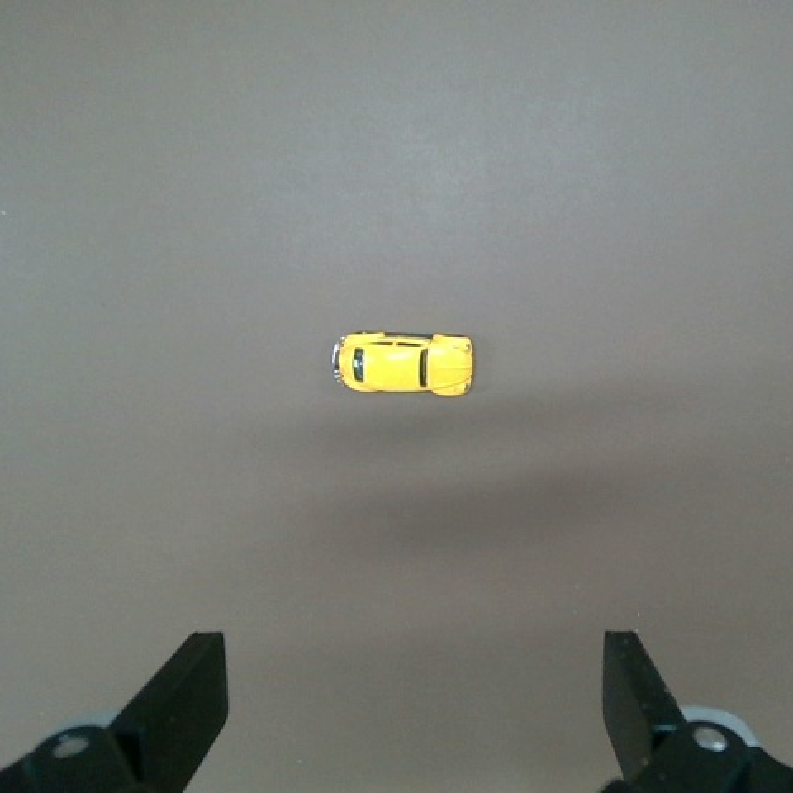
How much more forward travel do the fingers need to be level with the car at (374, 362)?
~32 centimetres
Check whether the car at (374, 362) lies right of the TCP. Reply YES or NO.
NO
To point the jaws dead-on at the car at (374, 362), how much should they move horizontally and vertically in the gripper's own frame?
left 5 centimetres, up 6 centimetres
